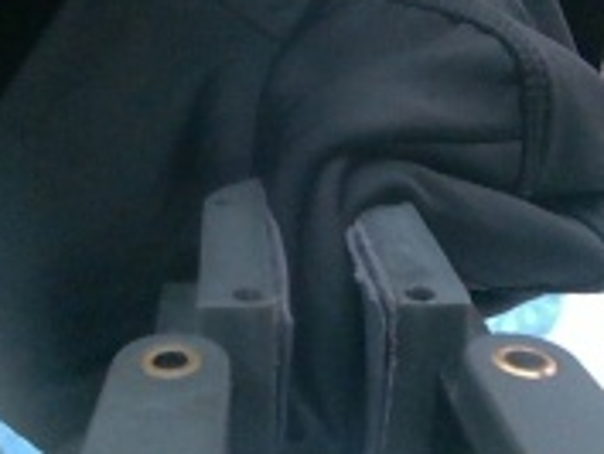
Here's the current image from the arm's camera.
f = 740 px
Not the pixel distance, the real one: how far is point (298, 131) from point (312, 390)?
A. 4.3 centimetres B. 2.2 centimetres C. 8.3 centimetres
A.

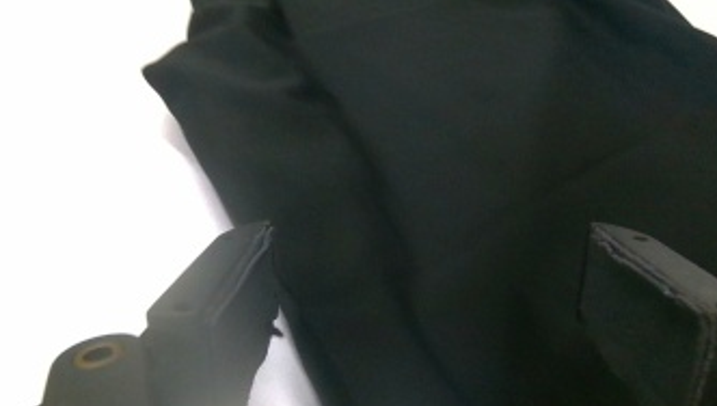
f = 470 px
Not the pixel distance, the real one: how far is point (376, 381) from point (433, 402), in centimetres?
1.3 centimetres

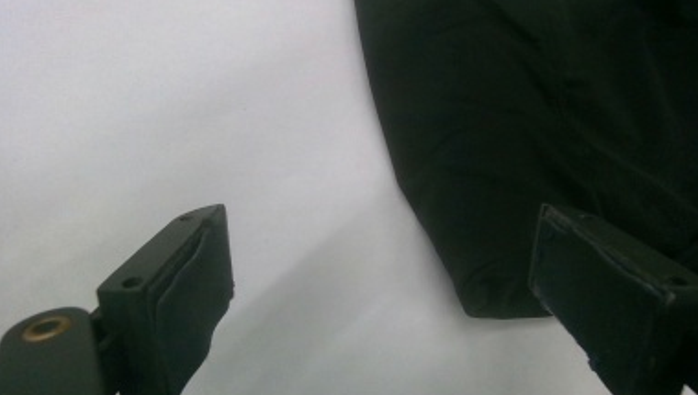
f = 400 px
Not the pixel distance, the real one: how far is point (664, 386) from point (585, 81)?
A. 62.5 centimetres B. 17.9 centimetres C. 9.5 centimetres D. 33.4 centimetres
B.

